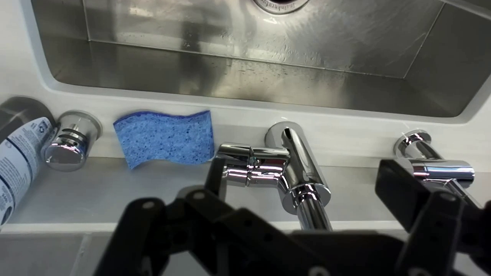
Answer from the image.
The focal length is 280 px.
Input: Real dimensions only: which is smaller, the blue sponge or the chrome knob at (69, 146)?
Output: chrome knob
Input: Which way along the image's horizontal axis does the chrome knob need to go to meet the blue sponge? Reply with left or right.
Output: right
